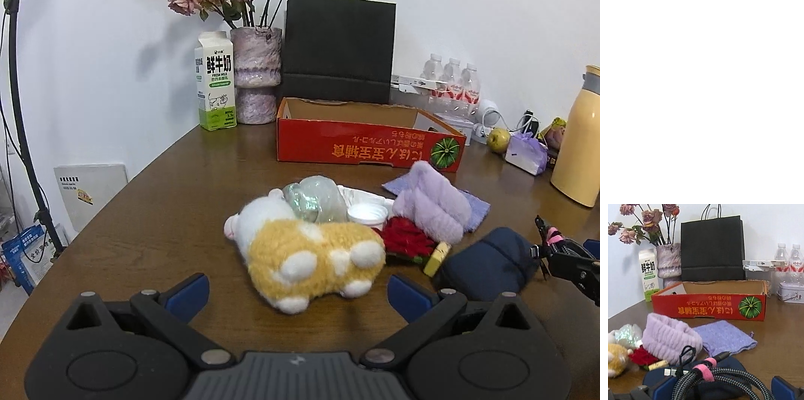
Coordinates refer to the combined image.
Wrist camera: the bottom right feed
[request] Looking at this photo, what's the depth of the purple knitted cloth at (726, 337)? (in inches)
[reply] 13.4in
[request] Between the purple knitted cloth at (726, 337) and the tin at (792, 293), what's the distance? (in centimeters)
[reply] 37.4cm
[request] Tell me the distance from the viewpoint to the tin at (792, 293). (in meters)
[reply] 0.573m
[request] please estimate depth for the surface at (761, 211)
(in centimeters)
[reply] 65.5cm
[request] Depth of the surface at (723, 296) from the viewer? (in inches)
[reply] 17.2in
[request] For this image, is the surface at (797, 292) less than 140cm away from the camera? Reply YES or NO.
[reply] YES
